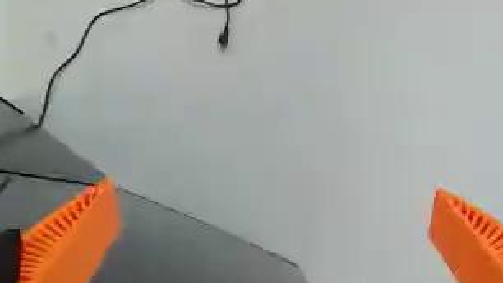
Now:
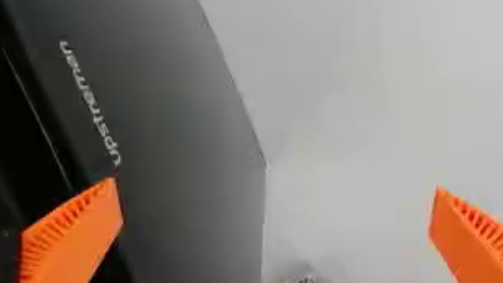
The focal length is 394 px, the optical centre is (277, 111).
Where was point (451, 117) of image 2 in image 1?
out of view
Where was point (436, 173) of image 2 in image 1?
out of view
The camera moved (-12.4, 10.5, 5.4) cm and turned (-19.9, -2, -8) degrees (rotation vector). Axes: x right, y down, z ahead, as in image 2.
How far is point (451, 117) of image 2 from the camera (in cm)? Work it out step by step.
In image 1: out of view, so can't triangulate
Depth ~ 97.8 cm
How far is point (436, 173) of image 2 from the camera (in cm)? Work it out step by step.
In image 1: out of view, so can't triangulate
Depth ~ 98.7 cm
